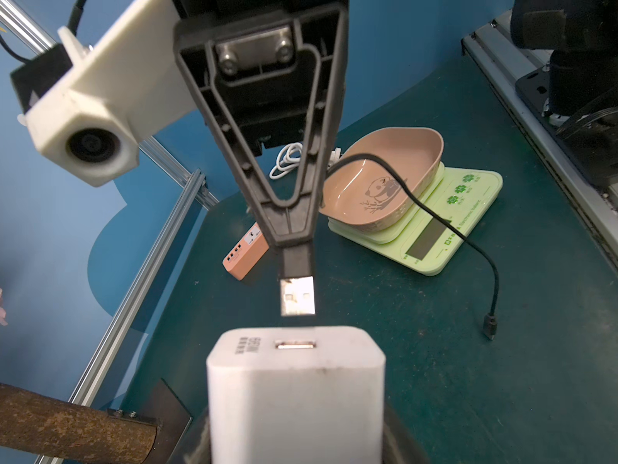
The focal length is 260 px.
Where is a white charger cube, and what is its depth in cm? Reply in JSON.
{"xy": [296, 382], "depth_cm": 6.4}
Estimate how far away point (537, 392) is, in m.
0.19
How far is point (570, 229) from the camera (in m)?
0.23
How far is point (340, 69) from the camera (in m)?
0.09
